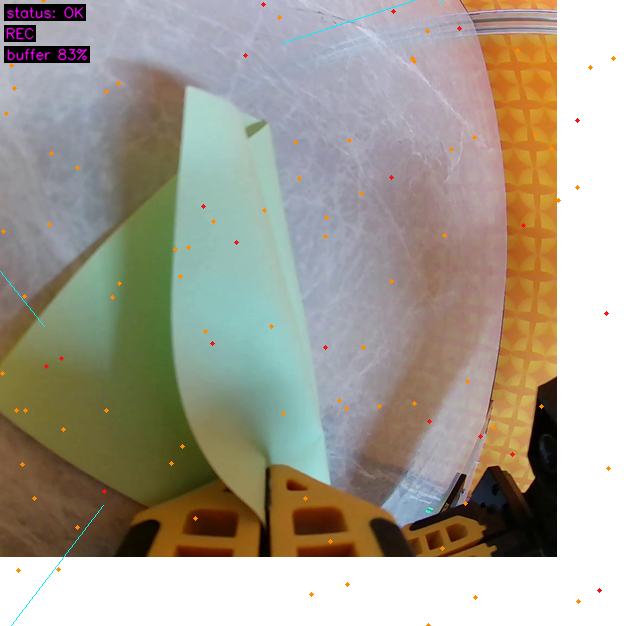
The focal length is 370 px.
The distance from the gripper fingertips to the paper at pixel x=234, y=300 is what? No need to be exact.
around 4cm
